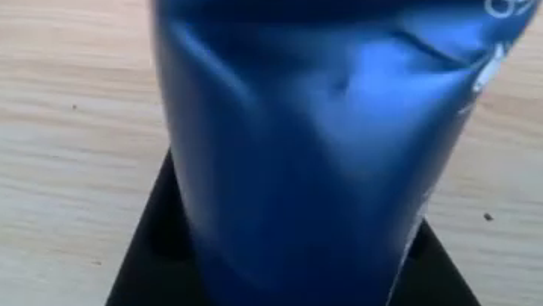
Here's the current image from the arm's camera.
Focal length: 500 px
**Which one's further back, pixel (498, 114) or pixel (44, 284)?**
Pixel (498, 114).

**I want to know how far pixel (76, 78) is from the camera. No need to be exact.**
28 cm.

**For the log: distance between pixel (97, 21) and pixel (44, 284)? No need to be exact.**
19 cm.

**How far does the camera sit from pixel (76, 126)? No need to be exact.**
25 cm.

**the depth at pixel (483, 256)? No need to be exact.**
20 cm.

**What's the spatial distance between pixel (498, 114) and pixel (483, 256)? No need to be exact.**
9 cm.

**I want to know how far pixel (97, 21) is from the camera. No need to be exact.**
32 cm.

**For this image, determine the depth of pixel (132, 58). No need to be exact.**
29 cm.

